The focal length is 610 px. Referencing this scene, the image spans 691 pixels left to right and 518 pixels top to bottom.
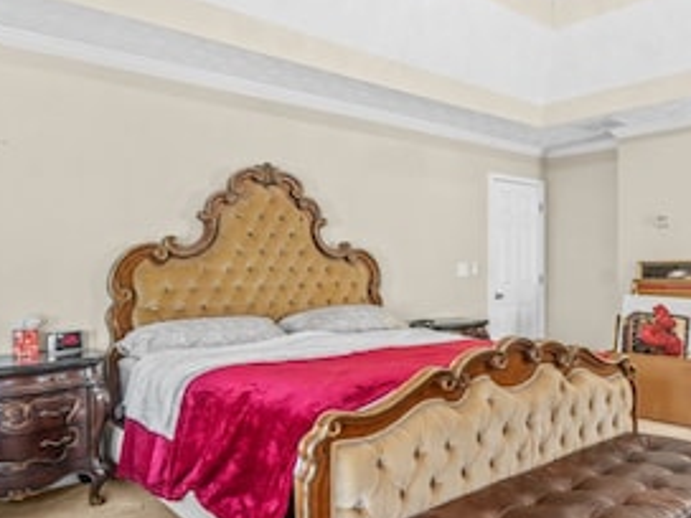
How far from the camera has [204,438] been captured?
2.72 meters

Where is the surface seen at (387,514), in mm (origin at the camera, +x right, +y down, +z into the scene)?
(159, 872, 2038)

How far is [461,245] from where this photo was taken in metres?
6.04

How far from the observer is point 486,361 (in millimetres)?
2449

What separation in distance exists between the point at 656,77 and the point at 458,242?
2.30m

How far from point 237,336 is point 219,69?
188cm

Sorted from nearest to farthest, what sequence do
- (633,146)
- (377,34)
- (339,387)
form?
1. (339,387)
2. (377,34)
3. (633,146)

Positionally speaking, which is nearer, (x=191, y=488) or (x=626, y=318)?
(x=191, y=488)

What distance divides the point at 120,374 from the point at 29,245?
0.94 meters

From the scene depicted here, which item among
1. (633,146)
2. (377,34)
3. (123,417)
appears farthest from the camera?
(633,146)

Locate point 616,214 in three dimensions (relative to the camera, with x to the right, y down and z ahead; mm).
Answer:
(2909, -462, 6161)

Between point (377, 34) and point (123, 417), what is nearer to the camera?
point (123, 417)

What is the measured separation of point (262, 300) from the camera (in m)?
4.67

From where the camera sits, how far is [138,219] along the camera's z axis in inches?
166

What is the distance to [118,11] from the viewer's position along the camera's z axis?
3.62 m

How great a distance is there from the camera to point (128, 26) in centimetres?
376

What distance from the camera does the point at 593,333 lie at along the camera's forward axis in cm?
639

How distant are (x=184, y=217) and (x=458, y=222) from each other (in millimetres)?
2782

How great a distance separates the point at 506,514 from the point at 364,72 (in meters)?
3.48

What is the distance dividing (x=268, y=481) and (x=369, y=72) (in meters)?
3.29

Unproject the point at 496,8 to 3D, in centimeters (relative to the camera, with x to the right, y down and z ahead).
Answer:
(119, -190, 458)

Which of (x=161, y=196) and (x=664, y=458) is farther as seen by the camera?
(x=161, y=196)

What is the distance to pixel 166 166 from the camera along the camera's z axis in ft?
14.2
